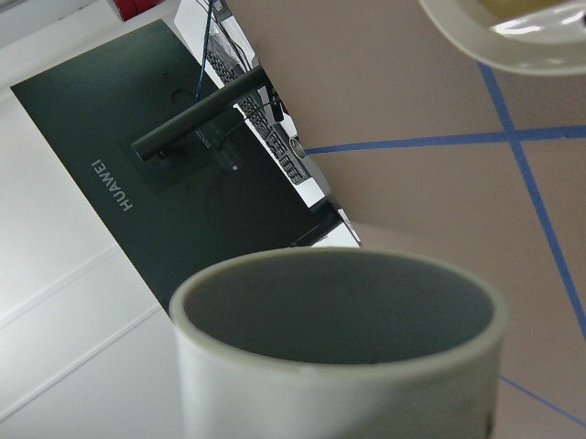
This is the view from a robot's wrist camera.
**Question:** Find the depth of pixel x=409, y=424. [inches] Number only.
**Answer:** 3.2

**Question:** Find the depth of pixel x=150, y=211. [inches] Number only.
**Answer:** 29.1

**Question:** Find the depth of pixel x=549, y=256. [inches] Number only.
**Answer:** 15.6

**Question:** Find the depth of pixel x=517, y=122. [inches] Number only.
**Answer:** 13.3

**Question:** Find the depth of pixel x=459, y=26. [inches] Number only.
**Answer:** 6.4

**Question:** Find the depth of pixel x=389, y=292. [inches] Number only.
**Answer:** 5.9

